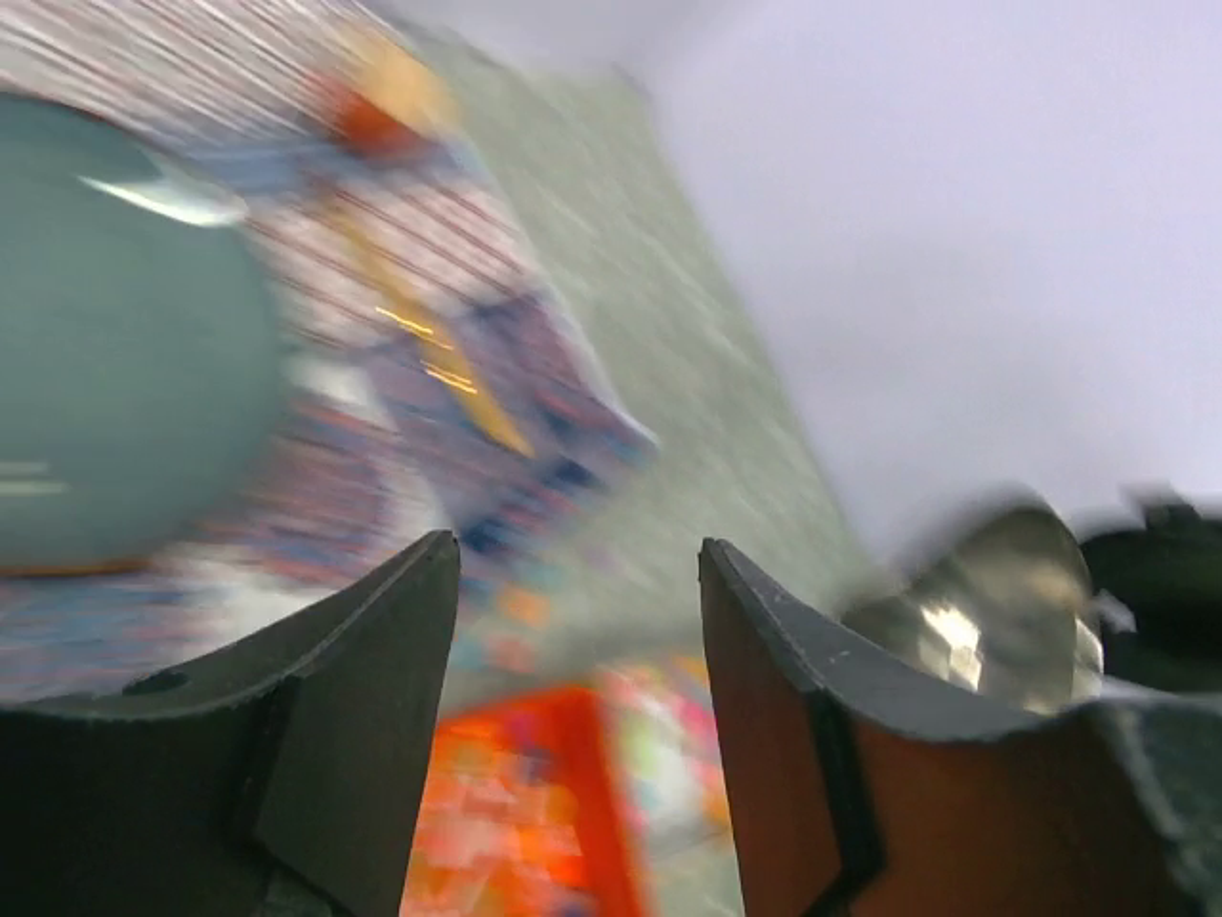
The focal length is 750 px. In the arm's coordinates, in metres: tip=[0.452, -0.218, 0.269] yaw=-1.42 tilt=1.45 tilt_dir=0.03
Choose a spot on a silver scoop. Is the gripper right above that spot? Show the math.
Silver scoop: at (995, 619)
Going straight down, the gripper lands at: (172, 715)
Offset right in the image ≈ 0.172 m
Offset up in the image ≈ 0.021 m
Image right, in the arm's axes = (cos(yaw), sin(yaw)) = (cos(-1.42), sin(-1.42)) = (0.150, -0.989)
Image up, in the arm's axes = (-sin(yaw), cos(yaw)) = (0.989, 0.150)
Move = offset right × image right + offset up × image up = 0.172 × (0.150, -0.989) + 0.021 × (0.989, 0.150) = (0.047, -0.167) m
Goal = tip + move = (0.452, -0.218) + (0.047, -0.167) = (0.499, -0.385) m
Length of the move = √(0.047² + (-0.167)²) = 0.173 m
Lined up (within 0.02 m)? 0.173 ≥ 0.02, so no
